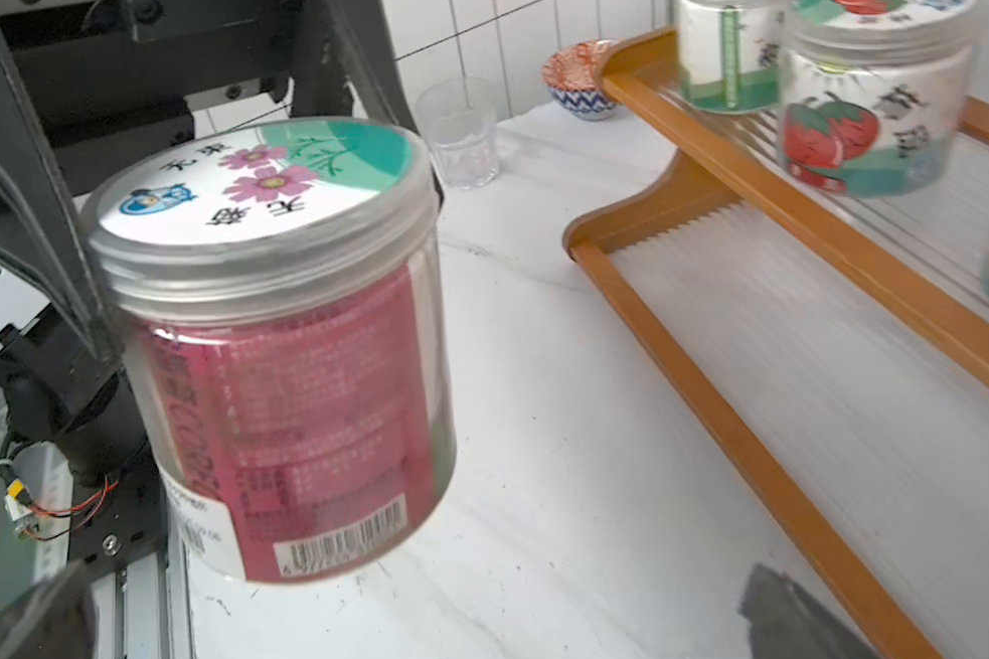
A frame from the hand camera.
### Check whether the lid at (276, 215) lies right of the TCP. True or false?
false

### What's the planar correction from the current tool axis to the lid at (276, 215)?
Aligning the claw with the lid at (276, 215) in the end effector's frame takes 3 cm left and 3 cm up.

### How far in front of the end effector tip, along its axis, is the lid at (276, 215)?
Measured along the approach axis, the fingertips are short of the lid at (276, 215) by 6 cm.

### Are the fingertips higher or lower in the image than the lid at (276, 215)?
The fingertips are lower in the image.

